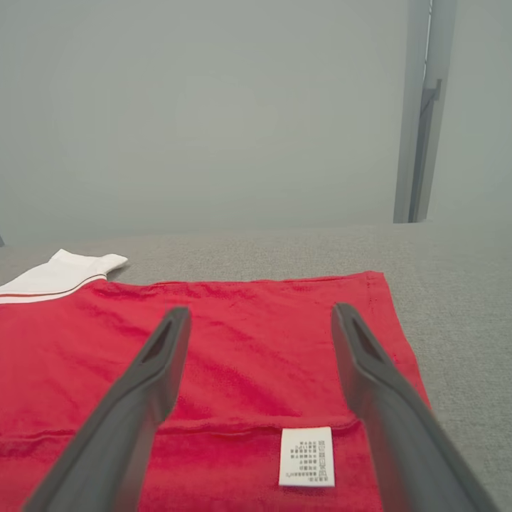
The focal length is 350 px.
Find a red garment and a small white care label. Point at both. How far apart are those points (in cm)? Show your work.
Red garment: at (256, 355), depth ≈ 24.5 cm
Small white care label: at (306, 456), depth ≈ 17.5 cm
Difference in the image plane ≈ 4.4 cm
Depth difference = 24.5 - 17.5 = 7.0 cm
Total distance = √(difference in the image plane² + depth difference²) = √(4.4² + 7.0²) = 8.3 cm
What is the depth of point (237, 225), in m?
0.77
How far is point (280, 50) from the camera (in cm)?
58.8
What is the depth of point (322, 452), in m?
0.17
